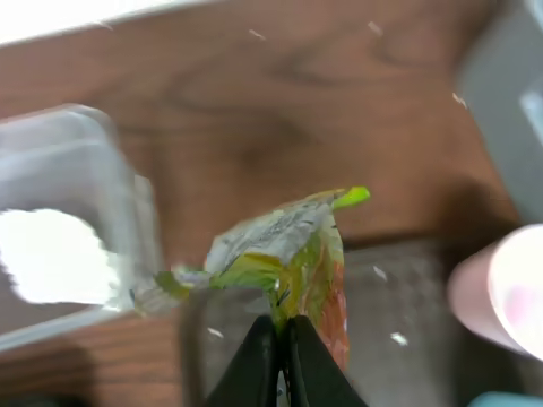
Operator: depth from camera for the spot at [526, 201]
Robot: About 0.285 meters
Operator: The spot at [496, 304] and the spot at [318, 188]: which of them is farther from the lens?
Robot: The spot at [318, 188]
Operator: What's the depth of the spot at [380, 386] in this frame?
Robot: About 0.266 meters
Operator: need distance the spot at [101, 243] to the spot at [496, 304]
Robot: About 0.273 meters
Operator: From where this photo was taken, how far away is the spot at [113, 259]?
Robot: About 0.286 meters
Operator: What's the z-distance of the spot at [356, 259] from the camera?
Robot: About 0.292 meters
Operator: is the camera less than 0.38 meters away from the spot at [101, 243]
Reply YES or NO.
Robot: YES
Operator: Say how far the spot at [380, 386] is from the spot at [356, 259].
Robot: About 0.094 meters
